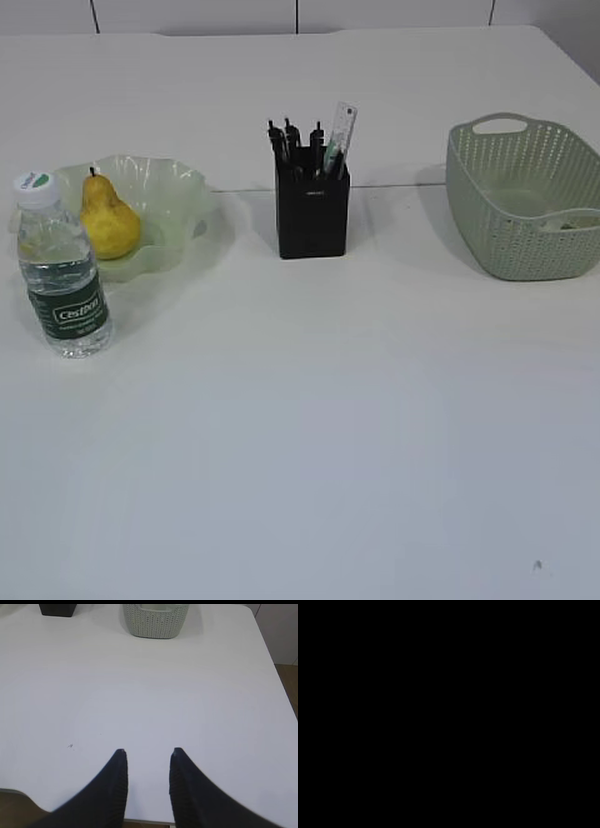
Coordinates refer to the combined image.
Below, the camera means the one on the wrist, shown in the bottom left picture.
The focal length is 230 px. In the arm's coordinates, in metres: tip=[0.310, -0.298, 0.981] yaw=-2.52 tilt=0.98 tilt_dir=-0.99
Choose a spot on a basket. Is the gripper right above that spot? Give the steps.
Basket: pixel (156, 620)
Where the gripper would land: (135, 812)
Offset right in the picture ≈ 0.039 m
Offset up in the picture ≈ 0.373 m
Picture right, in the arm's axes = (cos(yaw), sin(yaw)) = (cos(-2.52), sin(-2.52)) = (-0.813, -0.582)
Picture up, in the arm's axes = (-sin(yaw), cos(yaw)) = (0.582, -0.813)
Move = offset right × picture right + offset up × picture up = 0.039 × (-0.813, -0.582) + 0.373 × (0.582, -0.813) = (0.185, -0.326) m
New position = tip + move = (0.310, -0.298) + (0.185, -0.326) = (0.495, -0.624) m
Distance to move = √(0.185² + (-0.326)²) = 0.375 m
Lined up (within 0.02 m)? 0.375 ≥ 0.02, so no
